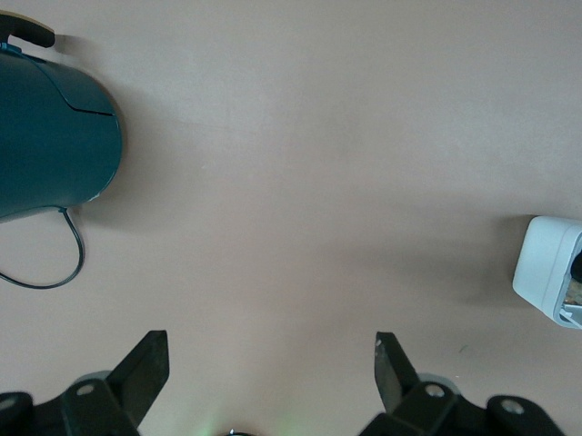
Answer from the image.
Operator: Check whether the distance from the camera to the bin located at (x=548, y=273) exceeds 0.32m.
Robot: Yes.
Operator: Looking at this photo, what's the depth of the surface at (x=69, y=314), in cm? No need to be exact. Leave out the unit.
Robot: 66
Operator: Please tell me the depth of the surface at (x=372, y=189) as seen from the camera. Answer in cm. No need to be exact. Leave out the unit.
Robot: 60
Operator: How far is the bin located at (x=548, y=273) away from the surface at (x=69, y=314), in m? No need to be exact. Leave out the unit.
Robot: 0.83
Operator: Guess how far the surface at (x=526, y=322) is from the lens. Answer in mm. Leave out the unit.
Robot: 634
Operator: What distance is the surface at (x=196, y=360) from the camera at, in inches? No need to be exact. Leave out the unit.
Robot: 27
